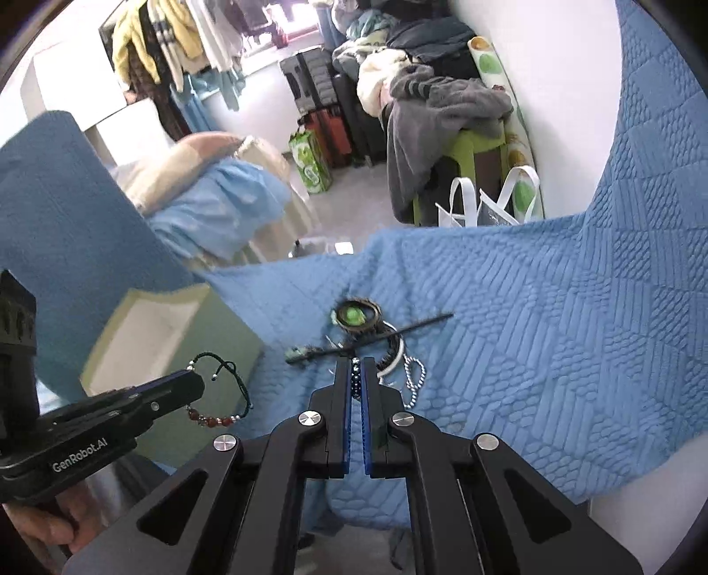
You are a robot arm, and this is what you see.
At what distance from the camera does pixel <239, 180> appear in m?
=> 0.617 m.
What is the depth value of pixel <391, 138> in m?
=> Around 0.733 m.
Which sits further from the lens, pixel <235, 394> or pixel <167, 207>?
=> I think pixel <167, 207>.
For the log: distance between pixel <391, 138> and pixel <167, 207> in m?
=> 0.656 m or so.
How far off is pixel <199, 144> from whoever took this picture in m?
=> About 0.515 m.
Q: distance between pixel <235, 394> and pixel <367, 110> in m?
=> 1.279 m
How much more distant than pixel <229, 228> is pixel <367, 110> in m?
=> About 0.465 m further away.
